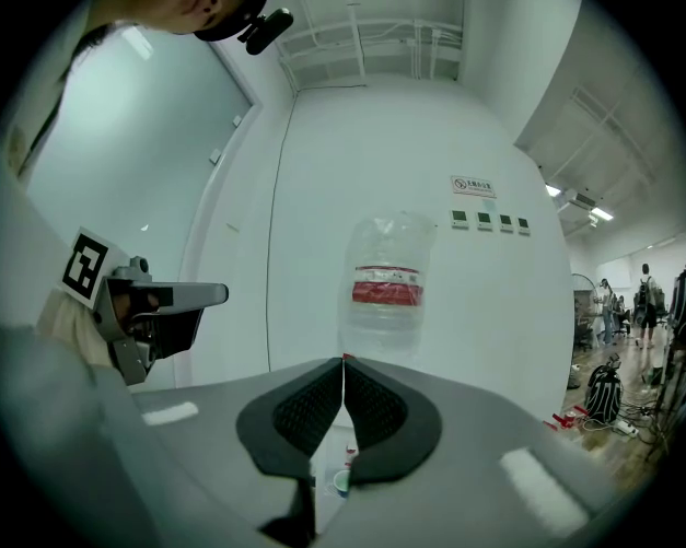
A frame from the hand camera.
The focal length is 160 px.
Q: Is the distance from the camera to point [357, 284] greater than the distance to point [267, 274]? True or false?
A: false
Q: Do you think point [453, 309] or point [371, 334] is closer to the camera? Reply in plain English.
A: Should be point [371, 334].
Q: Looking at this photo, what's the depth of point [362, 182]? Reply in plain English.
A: Somewhere near 31.0 inches.
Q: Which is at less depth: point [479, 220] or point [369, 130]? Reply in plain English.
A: Point [479, 220] is closer.
